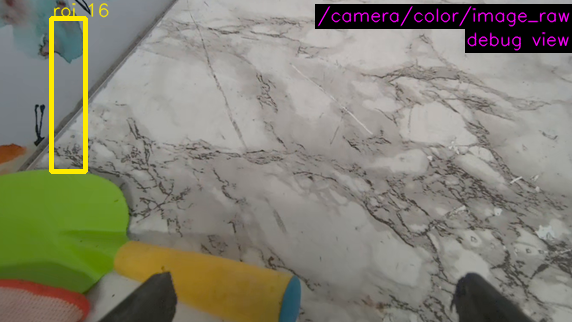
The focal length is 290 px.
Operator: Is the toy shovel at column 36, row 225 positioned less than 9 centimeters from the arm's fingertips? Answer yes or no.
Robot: No
